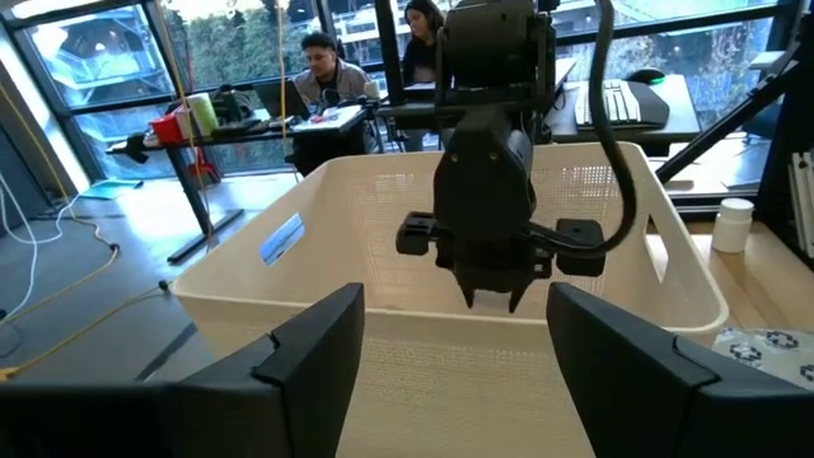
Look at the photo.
How much length does the bottle at <733, 220> have?
a: 0.05 m
b: 0.08 m
c: 0.02 m
d: 0.03 m
Answer:
b: 0.08 m
i need the depth for the basket
a: 1.15 m
b: 0.70 m
c: 0.43 m
d: 0.26 m
Answer:
d: 0.26 m
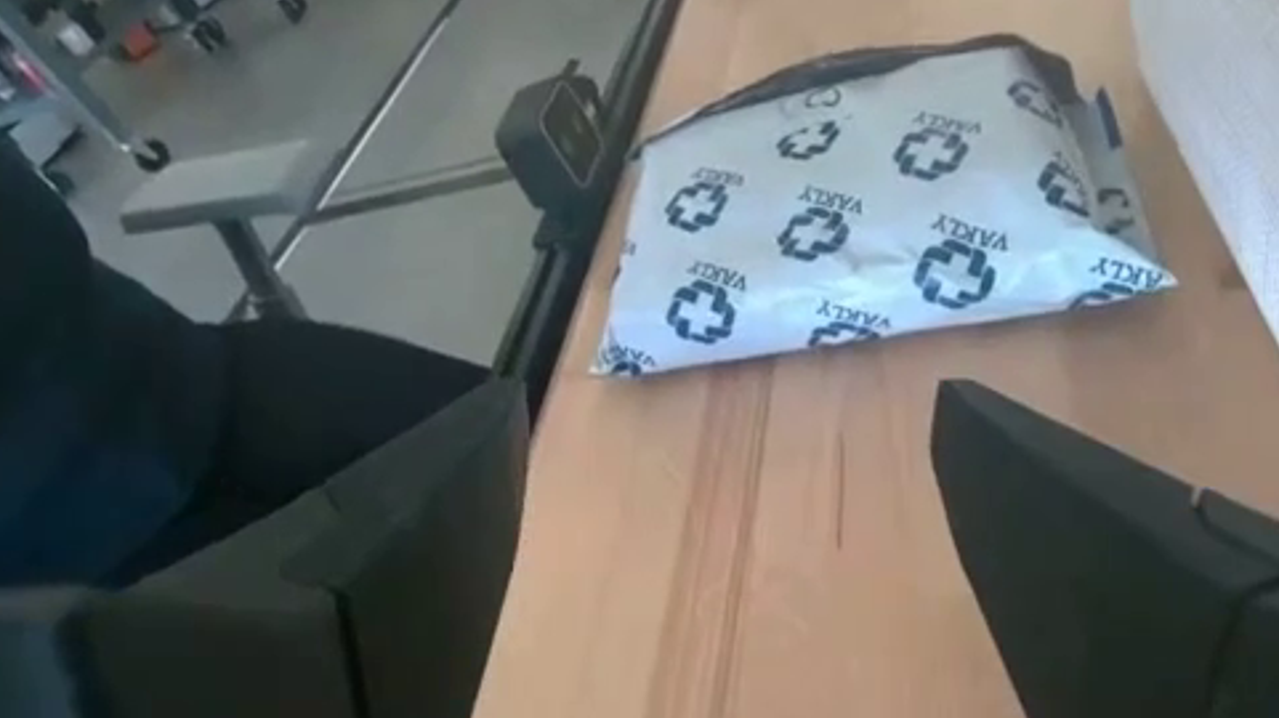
How much length does the patterned soft pack at <889, 195> have?
a: 0.06 m
b: 0.10 m
c: 0.18 m
Answer:
c: 0.18 m
i need the depth for the patterned soft pack at <889, 195>
a: 0.53 m
b: 0.29 m
Answer:
b: 0.29 m
